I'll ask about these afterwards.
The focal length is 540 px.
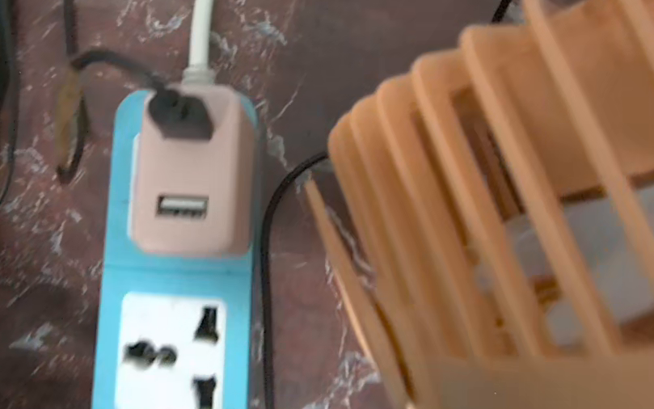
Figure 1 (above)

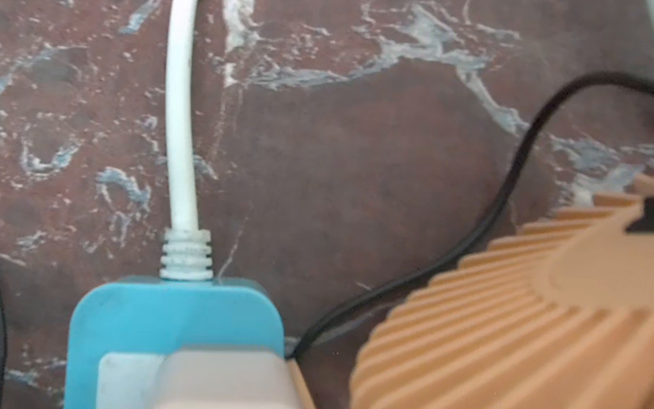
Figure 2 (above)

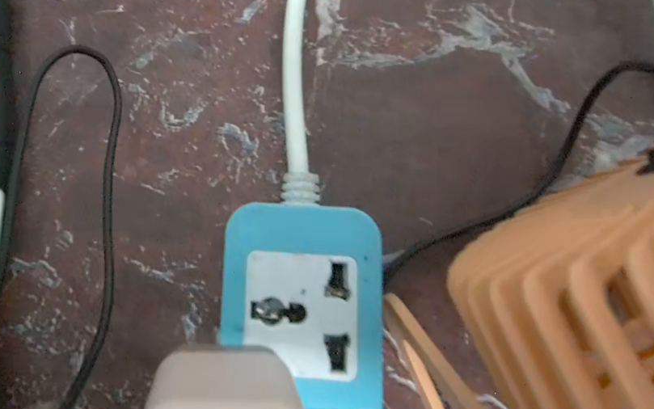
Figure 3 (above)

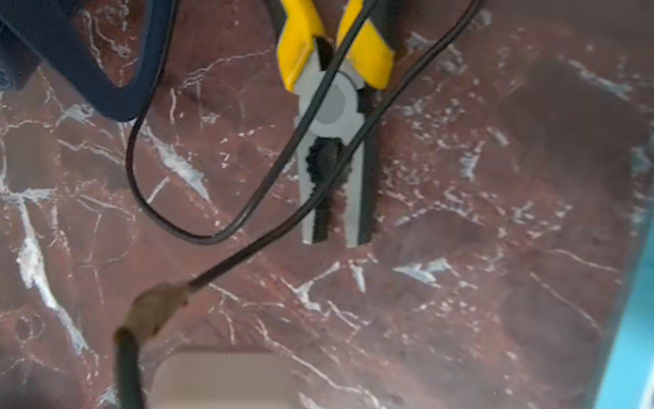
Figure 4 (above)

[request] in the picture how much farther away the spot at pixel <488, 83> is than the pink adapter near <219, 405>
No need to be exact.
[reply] 10 cm
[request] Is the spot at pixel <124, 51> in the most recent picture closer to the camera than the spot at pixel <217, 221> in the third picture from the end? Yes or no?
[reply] no
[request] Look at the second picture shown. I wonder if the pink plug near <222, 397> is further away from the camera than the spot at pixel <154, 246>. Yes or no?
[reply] no
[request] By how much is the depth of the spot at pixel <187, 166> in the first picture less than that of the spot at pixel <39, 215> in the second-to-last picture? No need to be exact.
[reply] 6 cm
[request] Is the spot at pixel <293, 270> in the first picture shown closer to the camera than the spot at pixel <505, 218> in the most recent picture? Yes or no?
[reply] no
